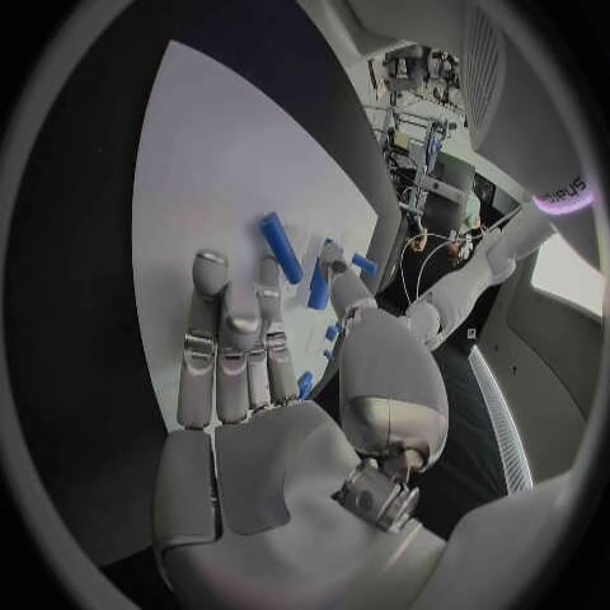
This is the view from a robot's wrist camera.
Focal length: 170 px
Locate the board with one point. x=210, y=172
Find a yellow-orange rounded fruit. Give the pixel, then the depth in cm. I'd need a view that shows the yellow-orange rounded fruit, and this one doesn't.
Can you measure the spot at pixel x=286, y=151 to the long blue block near x=281, y=248 (cm)? Just about 6.0 centimeters.
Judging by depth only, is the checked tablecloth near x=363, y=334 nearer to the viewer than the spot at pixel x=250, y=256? No checked tablecloth in view, so I can't say.
